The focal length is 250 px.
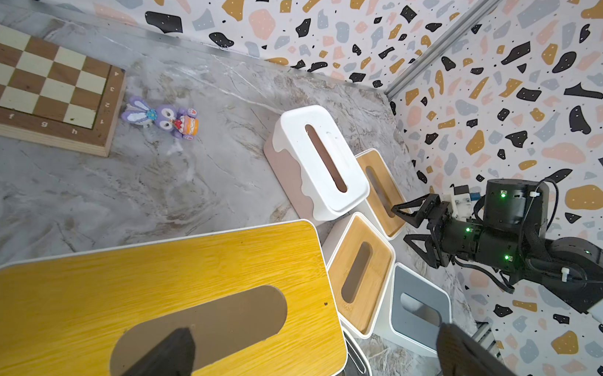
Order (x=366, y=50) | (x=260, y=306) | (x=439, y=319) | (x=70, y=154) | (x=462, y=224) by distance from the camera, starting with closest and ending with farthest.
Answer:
(x=260, y=306) < (x=70, y=154) < (x=462, y=224) < (x=439, y=319) < (x=366, y=50)

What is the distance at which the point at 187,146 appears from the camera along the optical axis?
410 millimetres

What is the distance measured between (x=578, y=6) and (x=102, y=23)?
89.5cm

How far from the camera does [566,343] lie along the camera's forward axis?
0.536 metres

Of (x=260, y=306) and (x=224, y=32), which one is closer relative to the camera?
(x=260, y=306)

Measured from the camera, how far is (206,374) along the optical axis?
0.523 ft

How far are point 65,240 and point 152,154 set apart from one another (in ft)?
0.455

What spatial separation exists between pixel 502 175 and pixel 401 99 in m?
0.387

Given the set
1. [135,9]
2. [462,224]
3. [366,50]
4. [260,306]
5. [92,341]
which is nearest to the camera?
[92,341]

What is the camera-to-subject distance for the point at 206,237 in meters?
0.190

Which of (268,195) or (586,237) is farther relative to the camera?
(586,237)

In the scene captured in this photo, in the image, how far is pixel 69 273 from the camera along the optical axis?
147mm

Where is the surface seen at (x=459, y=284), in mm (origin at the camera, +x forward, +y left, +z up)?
(656, -442, -254)

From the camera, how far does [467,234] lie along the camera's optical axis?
0.377 metres

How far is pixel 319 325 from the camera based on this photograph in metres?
0.209

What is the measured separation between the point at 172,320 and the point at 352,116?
62.3 cm

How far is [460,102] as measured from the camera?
69.4cm

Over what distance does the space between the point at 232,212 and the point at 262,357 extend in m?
0.255

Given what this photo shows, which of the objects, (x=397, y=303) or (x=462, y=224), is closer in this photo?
(x=462, y=224)

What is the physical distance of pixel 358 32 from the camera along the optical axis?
0.609 metres

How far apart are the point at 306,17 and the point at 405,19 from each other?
0.850 ft

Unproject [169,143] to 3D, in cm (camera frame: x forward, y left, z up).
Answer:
(39.8, 20.0, 6.2)

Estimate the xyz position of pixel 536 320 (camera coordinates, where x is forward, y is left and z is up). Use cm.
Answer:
(58.0, -60.2, -31.6)
